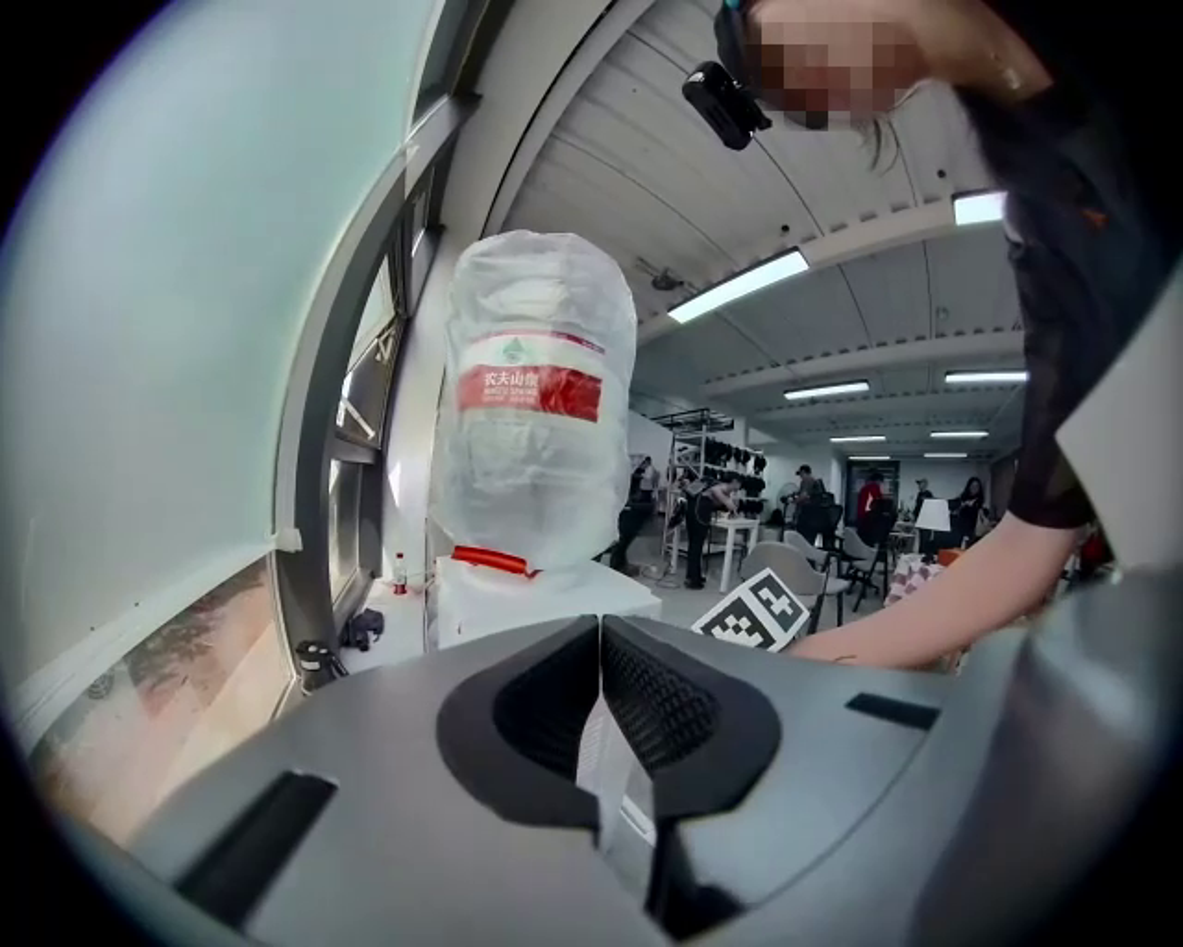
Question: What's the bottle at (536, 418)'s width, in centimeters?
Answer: 24.5 cm

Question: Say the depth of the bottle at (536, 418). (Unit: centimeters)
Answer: 30.0 cm

